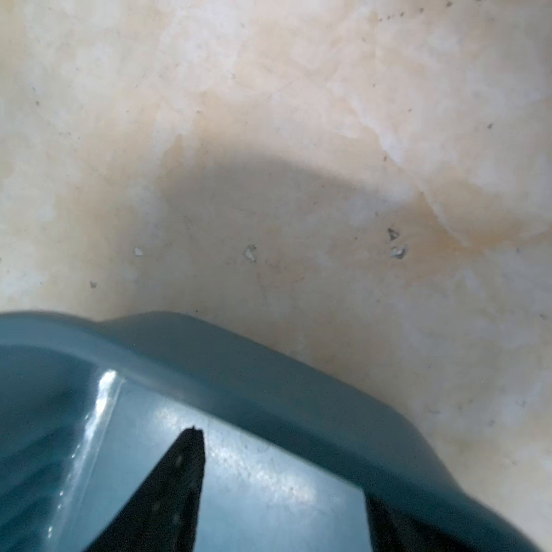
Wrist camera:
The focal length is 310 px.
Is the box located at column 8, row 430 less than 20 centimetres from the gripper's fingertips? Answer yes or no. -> Yes.
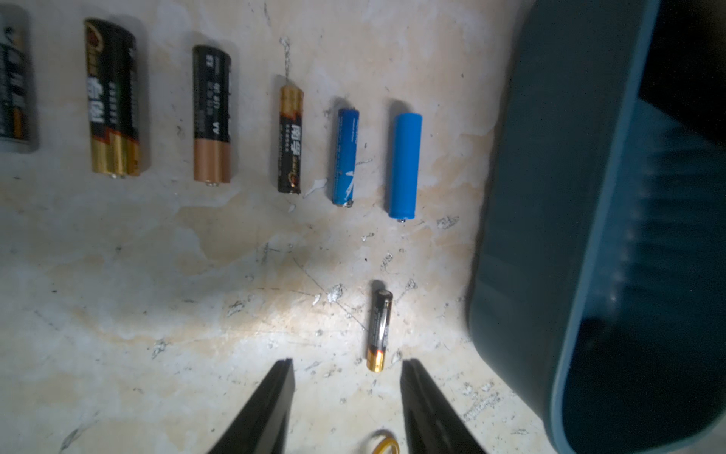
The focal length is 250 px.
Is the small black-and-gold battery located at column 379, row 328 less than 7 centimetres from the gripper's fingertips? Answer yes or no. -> Yes.
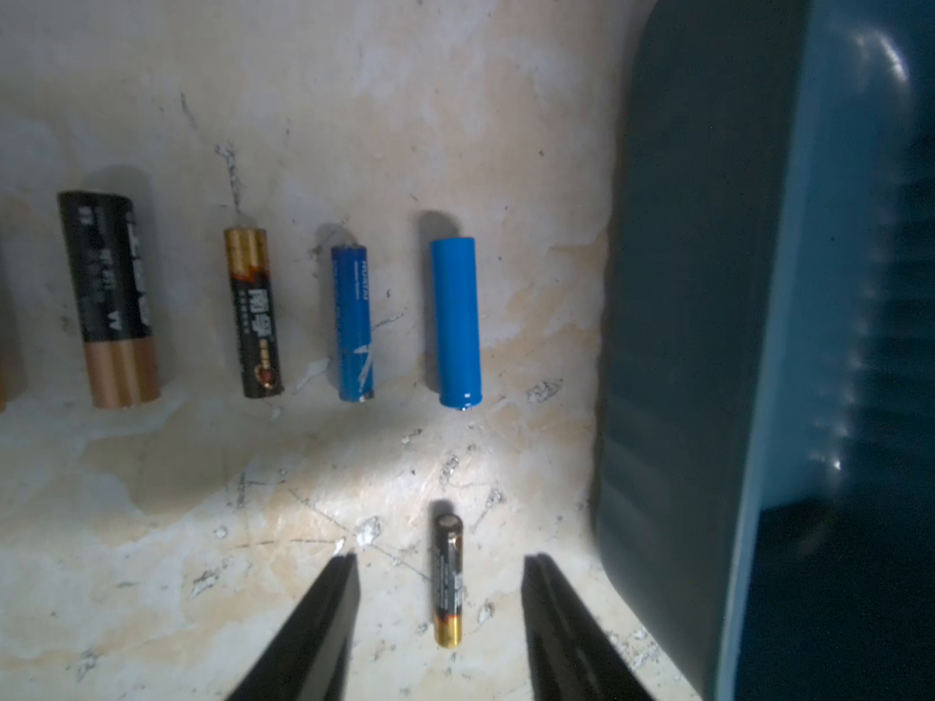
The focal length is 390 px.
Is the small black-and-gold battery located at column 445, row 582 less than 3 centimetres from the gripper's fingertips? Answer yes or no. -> No.
